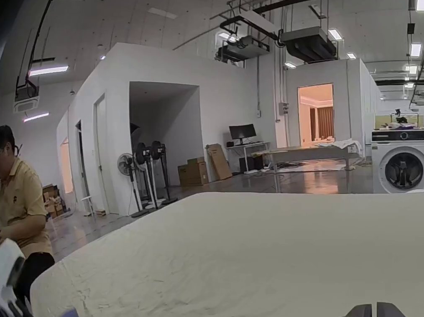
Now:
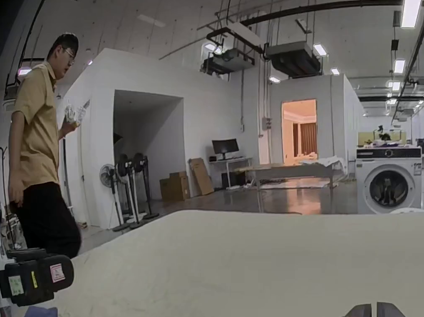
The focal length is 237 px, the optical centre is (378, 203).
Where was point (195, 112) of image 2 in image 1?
[211, 99]
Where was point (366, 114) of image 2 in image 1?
[383, 98]
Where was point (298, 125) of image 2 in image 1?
[315, 110]
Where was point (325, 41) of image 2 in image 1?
[340, 25]
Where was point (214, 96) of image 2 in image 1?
[230, 83]
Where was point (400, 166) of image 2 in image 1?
[415, 148]
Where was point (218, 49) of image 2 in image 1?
[232, 37]
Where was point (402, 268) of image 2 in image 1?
[408, 242]
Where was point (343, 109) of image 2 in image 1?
[359, 93]
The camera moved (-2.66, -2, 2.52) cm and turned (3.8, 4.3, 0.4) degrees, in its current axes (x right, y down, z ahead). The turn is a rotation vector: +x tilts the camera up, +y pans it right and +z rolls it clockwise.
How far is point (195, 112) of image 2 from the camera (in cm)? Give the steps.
In image 1: (211, 99)
Lens distortion: too large to triangulate
Depth by eye ≈ 417.9 cm
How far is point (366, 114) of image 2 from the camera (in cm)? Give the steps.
In image 1: (383, 98)
Lens distortion: too large to triangulate
Depth by eye ≈ 786.1 cm
